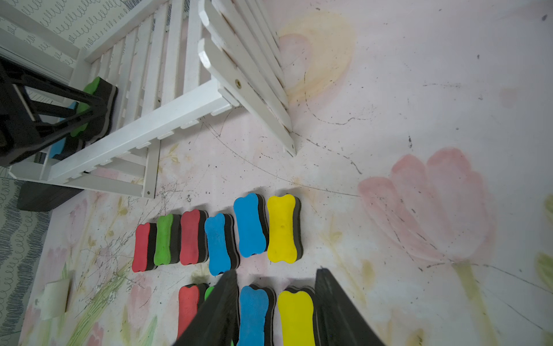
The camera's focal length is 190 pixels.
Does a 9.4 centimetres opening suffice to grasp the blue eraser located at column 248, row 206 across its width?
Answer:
yes
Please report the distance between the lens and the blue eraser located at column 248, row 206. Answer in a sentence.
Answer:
The camera sees the blue eraser located at column 248, row 206 at a depth of 25.5 centimetres.
